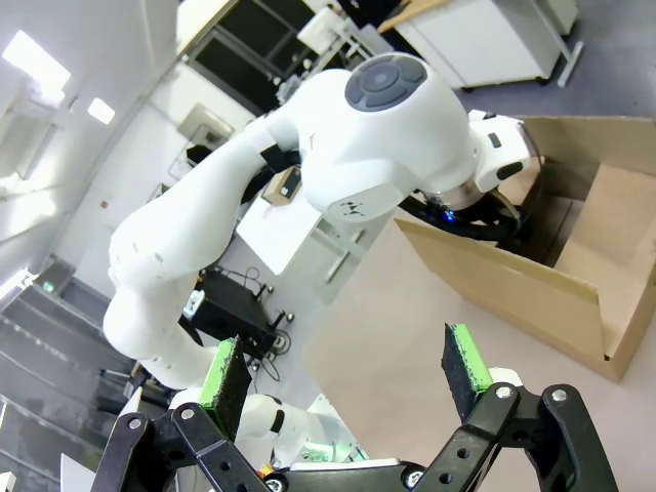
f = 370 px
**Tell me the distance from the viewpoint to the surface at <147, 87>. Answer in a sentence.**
The camera sees the surface at <147, 87> at a depth of 4.27m.

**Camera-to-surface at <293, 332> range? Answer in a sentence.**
The surface at <293, 332> appears at a camera distance of 2.73m.

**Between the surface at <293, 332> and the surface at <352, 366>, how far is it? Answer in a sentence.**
The segment joining the surface at <352, 366> and the surface at <293, 332> has a length of 1.99m.

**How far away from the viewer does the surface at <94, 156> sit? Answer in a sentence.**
In camera coordinates, the surface at <94, 156> has a depth of 4.04m.

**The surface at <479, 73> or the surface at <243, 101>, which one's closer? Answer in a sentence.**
In the depth comparison of the surface at <243, 101> and the surface at <479, 73>, the closer one is the surface at <479, 73>.

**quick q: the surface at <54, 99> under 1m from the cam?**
No.

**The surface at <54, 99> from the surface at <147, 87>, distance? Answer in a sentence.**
The surface at <54, 99> and the surface at <147, 87> sit about 2.39m from each other.

